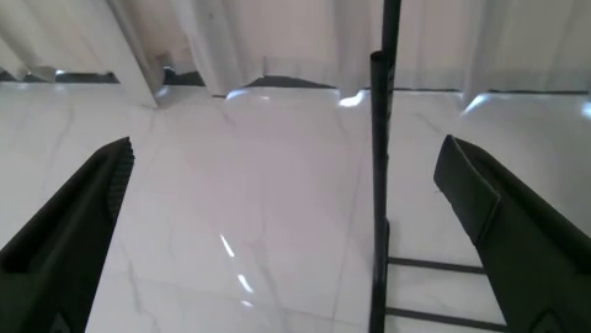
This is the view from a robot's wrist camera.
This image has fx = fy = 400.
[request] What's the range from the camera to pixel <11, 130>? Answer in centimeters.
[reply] About 177.9 centimeters
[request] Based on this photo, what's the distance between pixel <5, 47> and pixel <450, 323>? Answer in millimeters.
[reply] About 2160 millimeters
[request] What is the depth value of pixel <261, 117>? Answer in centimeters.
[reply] About 162.0 centimeters
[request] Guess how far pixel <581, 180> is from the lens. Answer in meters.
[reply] About 1.271 meters
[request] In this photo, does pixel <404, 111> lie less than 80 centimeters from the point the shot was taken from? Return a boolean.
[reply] False
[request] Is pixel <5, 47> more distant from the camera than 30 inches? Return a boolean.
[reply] True
